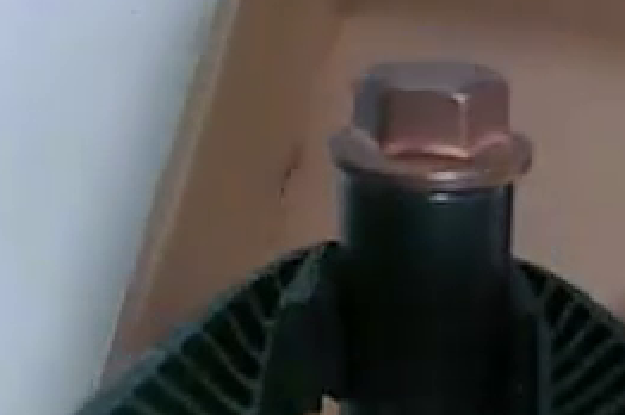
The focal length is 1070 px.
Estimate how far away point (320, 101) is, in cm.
24.1
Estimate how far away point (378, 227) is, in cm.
12.0
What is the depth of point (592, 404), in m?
0.106
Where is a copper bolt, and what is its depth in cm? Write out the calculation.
Pixel: (428, 129)
Edge pixels: (349, 126), (509, 126)
Apparent size = 509 − 349 = 160 px
Physical size ≈ 1.8 cm
Distance = focal length × physical size ÷ apparent size = 1070 × 1.8 ÷ 160 = 12.0 cm
